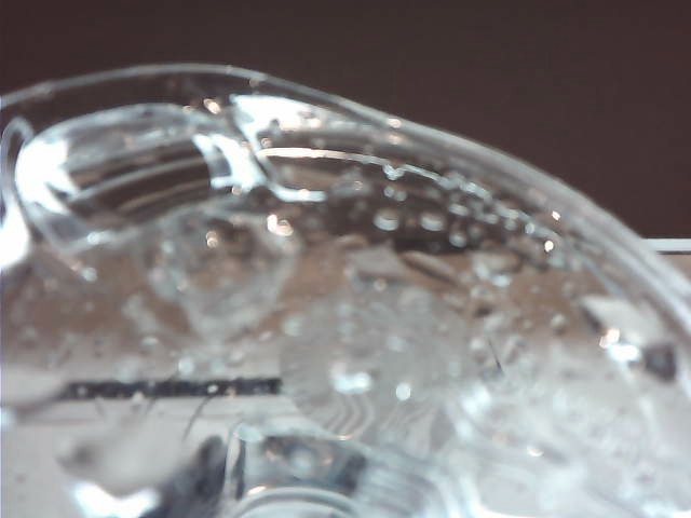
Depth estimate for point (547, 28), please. 30.5 cm from the camera.
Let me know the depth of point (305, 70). 31.0 cm from the camera.
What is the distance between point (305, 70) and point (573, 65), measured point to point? My estimate is 17.4 cm.
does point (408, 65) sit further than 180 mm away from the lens yes
